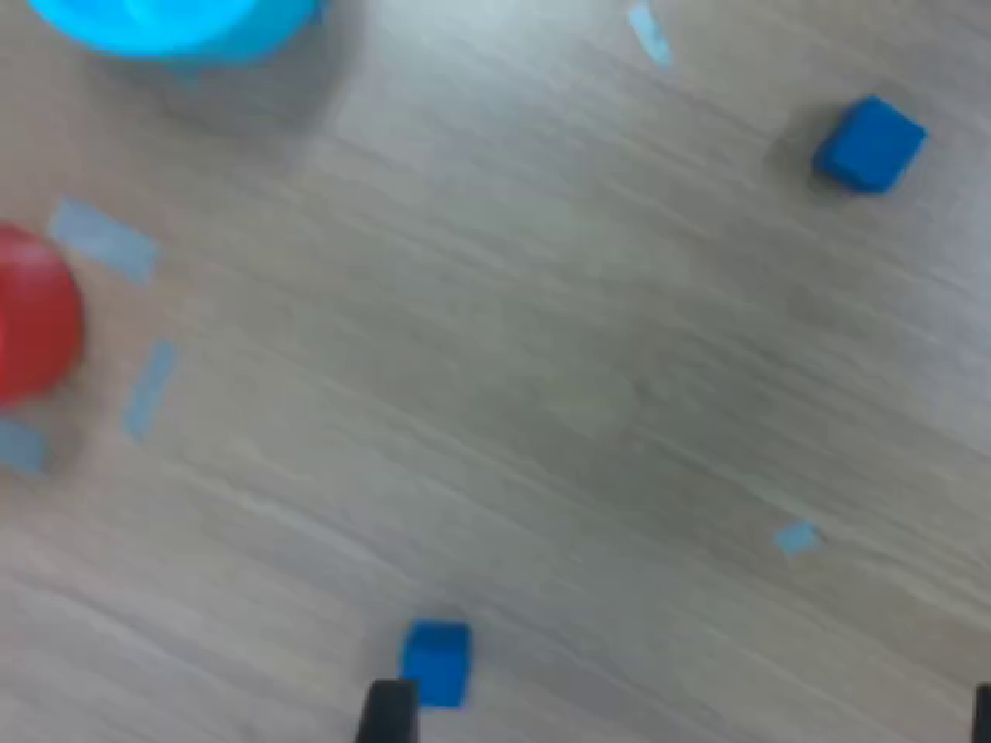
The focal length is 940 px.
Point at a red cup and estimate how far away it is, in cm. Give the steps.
Pixel: (39, 293)
Opposite edges: (41, 239), (41, 392)
Size in the image = 392 − 239 = 153 px
Real size ≈ 6.3 cm
Depth = focal length × real size / size in the image = 940 × 6.3 / 153 = 38.7 cm
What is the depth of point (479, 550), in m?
0.40
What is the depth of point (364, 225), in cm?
37.7
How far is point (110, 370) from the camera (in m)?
0.40
